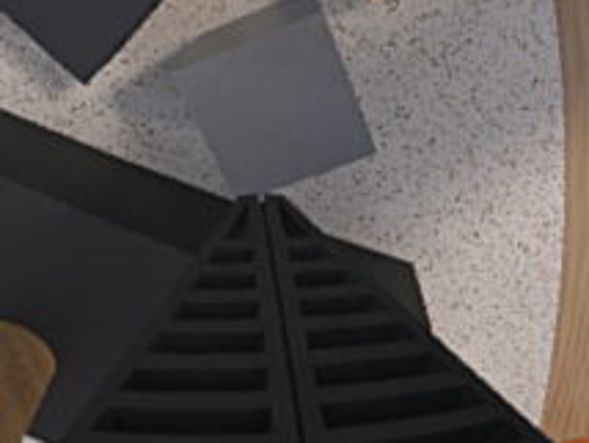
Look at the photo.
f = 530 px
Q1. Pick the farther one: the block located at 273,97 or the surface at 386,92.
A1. The surface at 386,92.

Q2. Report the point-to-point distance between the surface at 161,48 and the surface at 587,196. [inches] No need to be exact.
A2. 8 inches.

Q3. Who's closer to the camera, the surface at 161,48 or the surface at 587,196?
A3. The surface at 161,48.

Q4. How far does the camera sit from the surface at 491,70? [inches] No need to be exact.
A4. 7 inches.

